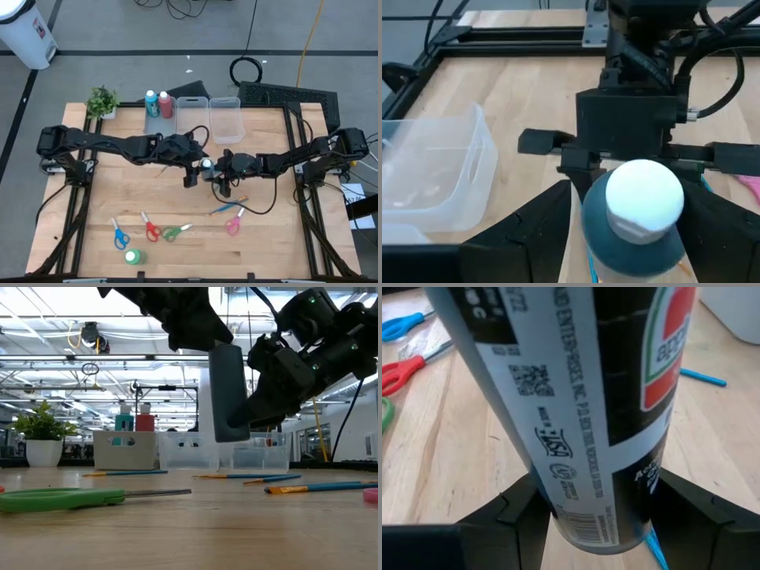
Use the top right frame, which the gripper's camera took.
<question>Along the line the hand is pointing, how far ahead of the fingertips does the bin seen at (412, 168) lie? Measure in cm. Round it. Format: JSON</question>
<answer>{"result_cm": 23}</answer>
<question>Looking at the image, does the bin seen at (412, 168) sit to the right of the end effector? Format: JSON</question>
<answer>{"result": false}</answer>
